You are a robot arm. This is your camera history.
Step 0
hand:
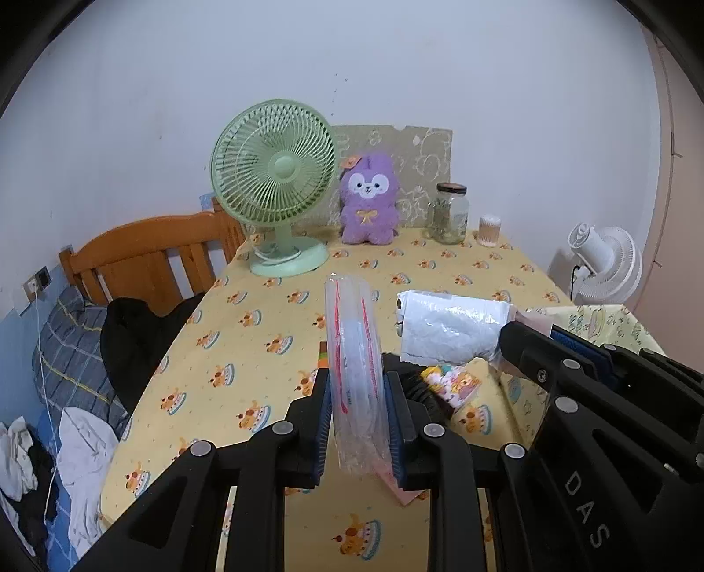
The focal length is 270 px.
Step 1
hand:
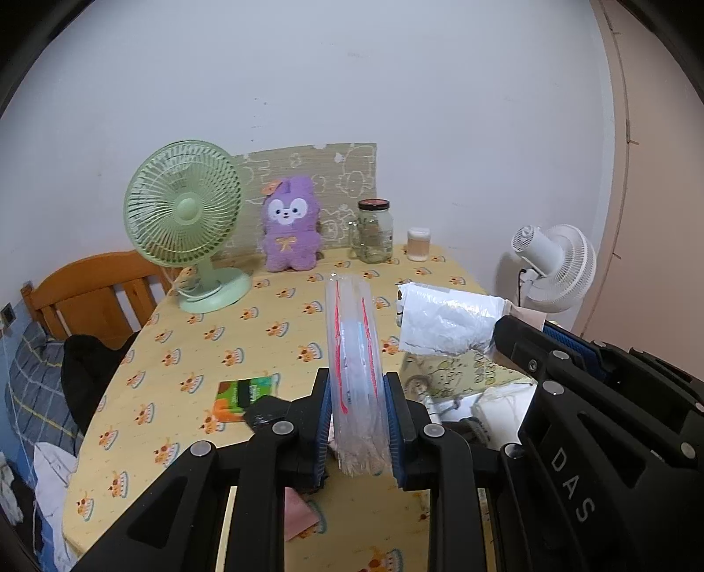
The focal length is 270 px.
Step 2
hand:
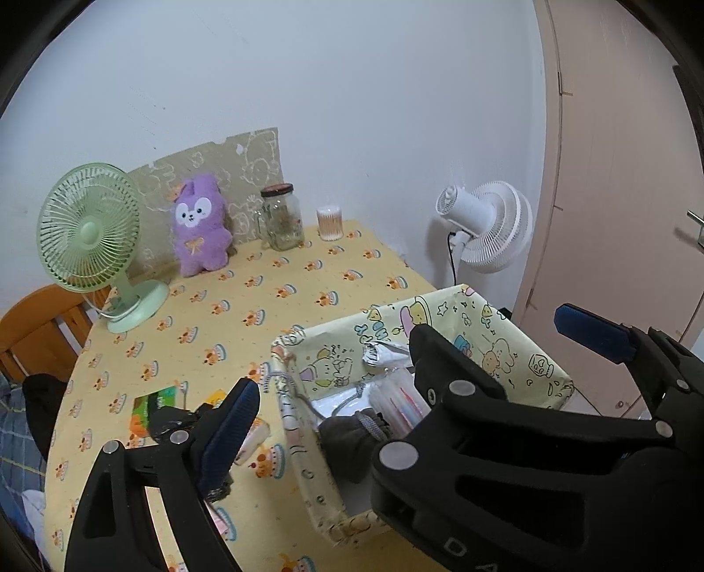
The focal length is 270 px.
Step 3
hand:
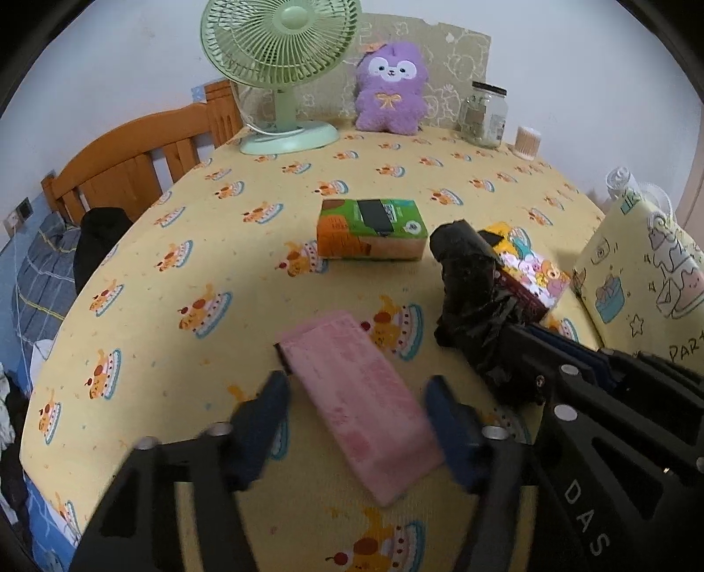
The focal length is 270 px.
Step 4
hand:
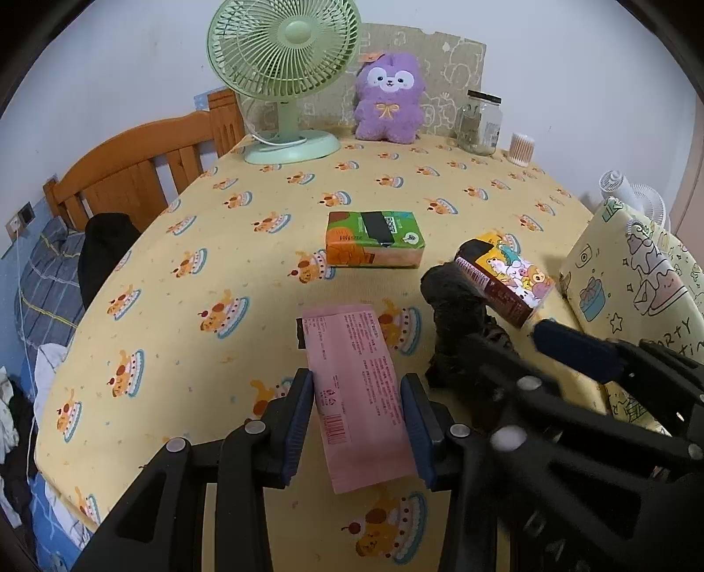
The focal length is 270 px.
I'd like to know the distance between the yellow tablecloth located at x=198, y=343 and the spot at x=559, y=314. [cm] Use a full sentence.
Measured point to point, the yellow tablecloth located at x=198, y=343 and the spot at x=559, y=314 are 27.6cm apart.
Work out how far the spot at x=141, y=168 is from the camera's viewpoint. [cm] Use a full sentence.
Seen from the camera, the spot at x=141, y=168 lies at a depth of 51.9cm.
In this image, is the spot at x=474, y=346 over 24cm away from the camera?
nope
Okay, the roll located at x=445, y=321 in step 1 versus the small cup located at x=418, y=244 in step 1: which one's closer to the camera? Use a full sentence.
Comparing how far the roll located at x=445, y=321 in step 1 and the small cup located at x=418, y=244 in step 1 are from the camera, the nearer is the roll.
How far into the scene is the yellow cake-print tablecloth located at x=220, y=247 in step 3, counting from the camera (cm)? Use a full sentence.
From the lens, the yellow cake-print tablecloth located at x=220, y=247 in step 3 is about 19.7cm away.
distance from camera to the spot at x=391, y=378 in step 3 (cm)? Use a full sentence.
The z-distance from the camera to the spot at x=391, y=378 in step 3 is 11.9cm.
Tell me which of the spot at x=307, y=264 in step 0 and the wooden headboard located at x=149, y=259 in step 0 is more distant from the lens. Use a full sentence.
Ranking the spot at x=307, y=264 in step 0 and the wooden headboard located at x=149, y=259 in step 0 by depth, the farther comes out as the wooden headboard located at x=149, y=259 in step 0.
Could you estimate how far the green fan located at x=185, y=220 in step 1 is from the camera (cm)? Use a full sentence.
The green fan located at x=185, y=220 in step 1 appears at a camera distance of 34.9cm.
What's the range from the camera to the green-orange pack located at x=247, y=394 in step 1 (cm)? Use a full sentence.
The z-distance from the camera to the green-orange pack located at x=247, y=394 in step 1 is 28.6cm.
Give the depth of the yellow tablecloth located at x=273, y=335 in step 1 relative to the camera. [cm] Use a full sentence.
Along the camera's viewing axis, the yellow tablecloth located at x=273, y=335 in step 1 is 41.9cm out.
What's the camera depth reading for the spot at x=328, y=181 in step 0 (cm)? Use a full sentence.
The spot at x=328, y=181 in step 0 sits 45.0cm from the camera.
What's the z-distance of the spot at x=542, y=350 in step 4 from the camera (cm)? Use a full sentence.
As far as I can tell, the spot at x=542, y=350 in step 4 is 12.1cm from the camera.
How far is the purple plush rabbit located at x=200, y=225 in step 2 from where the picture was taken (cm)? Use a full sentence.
The camera sees the purple plush rabbit located at x=200, y=225 in step 2 at a depth of 49.3cm.
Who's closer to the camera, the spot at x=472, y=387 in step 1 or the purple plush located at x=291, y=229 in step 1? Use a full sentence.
Of the spot at x=472, y=387 in step 1 and the purple plush located at x=291, y=229 in step 1, the one in front from the camera's view is the spot at x=472, y=387 in step 1.
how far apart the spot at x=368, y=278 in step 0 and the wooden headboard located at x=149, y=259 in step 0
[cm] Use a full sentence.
The wooden headboard located at x=149, y=259 in step 0 lies at a distance from the spot at x=368, y=278 in step 0 of about 73.6cm.
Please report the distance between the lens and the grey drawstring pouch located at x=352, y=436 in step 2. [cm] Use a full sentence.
The distance between the camera and the grey drawstring pouch located at x=352, y=436 in step 2 comes out to 19.7cm.
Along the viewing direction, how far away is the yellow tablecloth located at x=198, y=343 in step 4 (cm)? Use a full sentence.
Relative to the camera, the yellow tablecloth located at x=198, y=343 in step 4 sits at a depth of 15.8cm.
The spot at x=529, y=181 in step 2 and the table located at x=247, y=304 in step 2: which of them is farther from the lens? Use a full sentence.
From the camera's viewpoint, the farther of the spot at x=529, y=181 in step 2 and the table located at x=247, y=304 in step 2 is the spot at x=529, y=181 in step 2.
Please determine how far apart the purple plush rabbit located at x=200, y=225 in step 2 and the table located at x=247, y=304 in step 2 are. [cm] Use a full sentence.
The distance separating the purple plush rabbit located at x=200, y=225 in step 2 and the table located at x=247, y=304 in step 2 is roughly 23.4cm.
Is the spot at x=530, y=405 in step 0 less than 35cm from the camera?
yep
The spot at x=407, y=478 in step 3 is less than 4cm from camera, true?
nope
